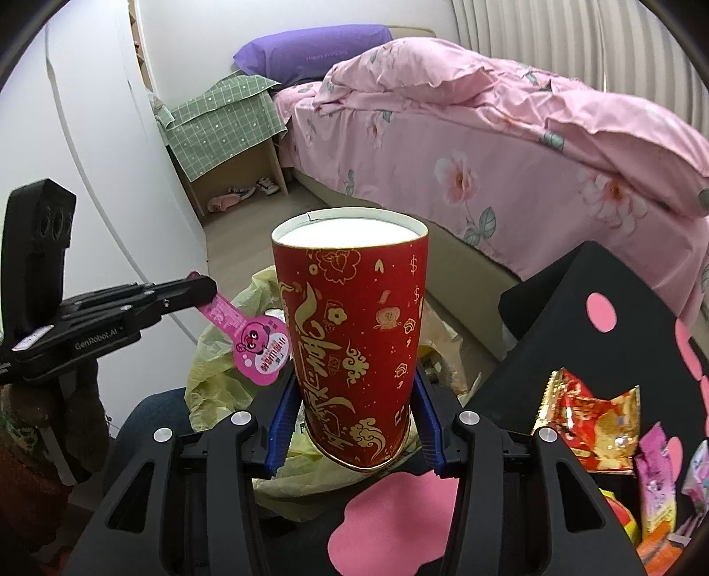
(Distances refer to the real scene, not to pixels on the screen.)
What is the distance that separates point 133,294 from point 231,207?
1749 mm

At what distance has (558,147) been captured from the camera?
263mm

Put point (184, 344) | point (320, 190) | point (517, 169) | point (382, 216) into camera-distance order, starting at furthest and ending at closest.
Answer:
point (320, 190)
point (184, 344)
point (517, 169)
point (382, 216)

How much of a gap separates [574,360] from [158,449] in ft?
0.782

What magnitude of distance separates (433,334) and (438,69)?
0.445 meters

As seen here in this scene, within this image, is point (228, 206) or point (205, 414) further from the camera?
point (228, 206)

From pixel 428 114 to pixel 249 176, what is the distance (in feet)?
5.111

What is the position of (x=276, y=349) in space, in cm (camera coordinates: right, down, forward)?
(-6.0, 3.9, 20.1)

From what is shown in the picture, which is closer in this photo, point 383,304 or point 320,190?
point 383,304

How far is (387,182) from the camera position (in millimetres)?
723

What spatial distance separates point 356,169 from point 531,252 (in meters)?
0.642

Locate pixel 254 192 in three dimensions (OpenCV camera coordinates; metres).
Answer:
(-0.707, -0.741, 1.733)

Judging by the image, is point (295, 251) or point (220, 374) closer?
point (295, 251)

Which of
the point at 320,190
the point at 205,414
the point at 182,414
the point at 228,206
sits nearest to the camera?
the point at 205,414

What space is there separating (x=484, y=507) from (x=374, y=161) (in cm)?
81.5

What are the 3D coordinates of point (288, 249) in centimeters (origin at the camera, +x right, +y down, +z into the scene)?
(-1.7, -1.3, 6.9)

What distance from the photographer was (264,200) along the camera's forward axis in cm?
161.7

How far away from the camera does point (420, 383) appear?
95 millimetres

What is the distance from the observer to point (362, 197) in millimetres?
907

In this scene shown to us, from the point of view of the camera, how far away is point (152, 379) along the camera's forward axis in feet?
1.233

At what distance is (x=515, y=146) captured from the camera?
330 mm

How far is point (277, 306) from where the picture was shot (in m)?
0.280

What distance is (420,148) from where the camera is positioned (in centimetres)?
53.5
